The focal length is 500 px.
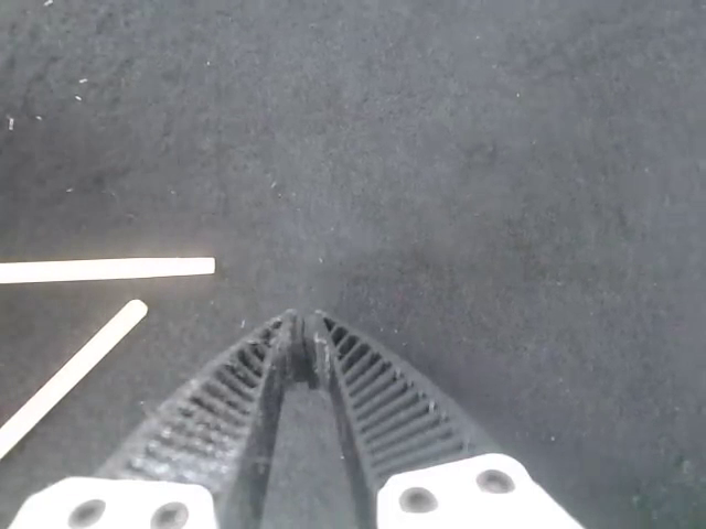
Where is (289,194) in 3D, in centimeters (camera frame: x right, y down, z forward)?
(-1.7, -1.9, 15.2)

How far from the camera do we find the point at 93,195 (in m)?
0.153

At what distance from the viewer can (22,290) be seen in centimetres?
15.0

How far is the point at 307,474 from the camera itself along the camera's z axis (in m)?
0.142

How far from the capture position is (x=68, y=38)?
16.0 centimetres

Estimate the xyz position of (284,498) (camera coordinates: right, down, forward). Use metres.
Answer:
(-0.018, 0.068, 0.142)

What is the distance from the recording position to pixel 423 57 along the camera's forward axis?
0.157 m

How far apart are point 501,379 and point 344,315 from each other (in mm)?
49

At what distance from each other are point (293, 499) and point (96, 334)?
7.5 cm

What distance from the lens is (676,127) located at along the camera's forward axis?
0.502 ft

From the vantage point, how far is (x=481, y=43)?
0.515ft

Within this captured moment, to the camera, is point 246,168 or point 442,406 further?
point 246,168

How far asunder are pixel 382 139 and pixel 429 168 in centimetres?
1.7

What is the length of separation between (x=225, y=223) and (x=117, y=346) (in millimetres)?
48

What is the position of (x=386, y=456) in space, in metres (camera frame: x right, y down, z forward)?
(0.007, 0.034, 0.086)

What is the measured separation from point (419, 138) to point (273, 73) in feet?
0.164

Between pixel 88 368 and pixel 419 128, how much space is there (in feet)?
0.399

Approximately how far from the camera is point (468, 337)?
14.6cm

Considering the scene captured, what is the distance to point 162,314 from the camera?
0.148 metres

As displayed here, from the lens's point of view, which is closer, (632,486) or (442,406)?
(442,406)
